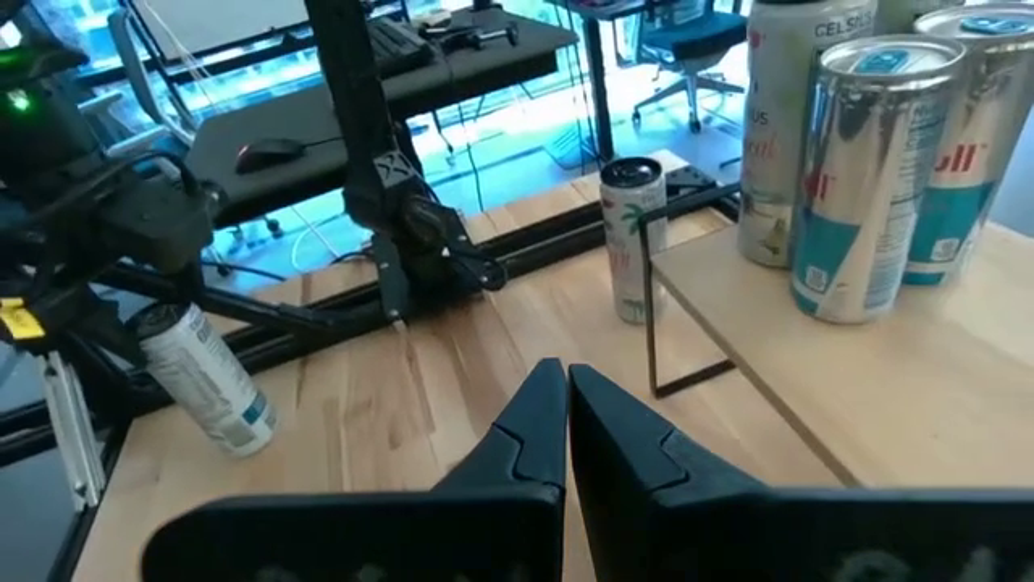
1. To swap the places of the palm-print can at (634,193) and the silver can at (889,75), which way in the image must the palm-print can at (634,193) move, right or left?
right
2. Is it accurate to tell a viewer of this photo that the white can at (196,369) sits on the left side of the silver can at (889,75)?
yes
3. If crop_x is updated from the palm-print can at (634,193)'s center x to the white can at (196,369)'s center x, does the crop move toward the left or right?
left
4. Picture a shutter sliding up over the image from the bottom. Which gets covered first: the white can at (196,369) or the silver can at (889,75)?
the white can
